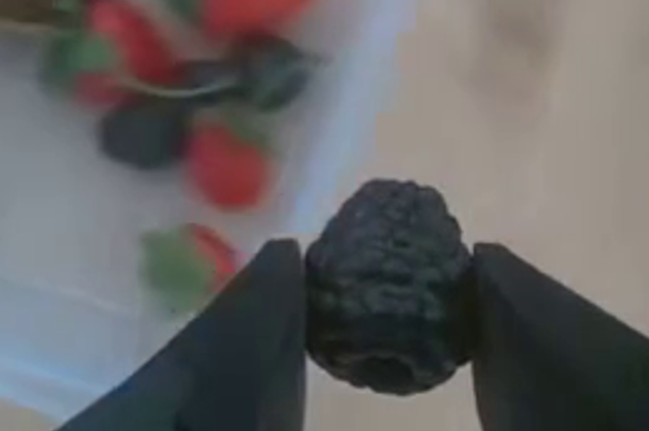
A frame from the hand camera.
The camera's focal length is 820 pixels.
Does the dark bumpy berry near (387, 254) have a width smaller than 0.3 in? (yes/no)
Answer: no
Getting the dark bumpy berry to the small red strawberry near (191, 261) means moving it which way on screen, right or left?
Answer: left
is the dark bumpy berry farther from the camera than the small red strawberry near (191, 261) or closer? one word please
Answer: closer
